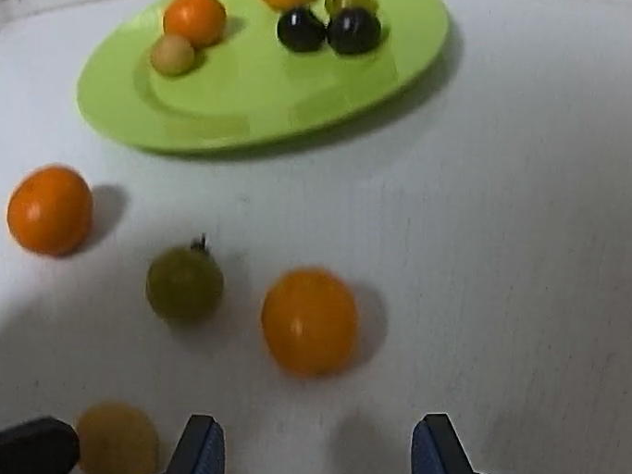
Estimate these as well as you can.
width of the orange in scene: 0.030m
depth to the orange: 0.169m
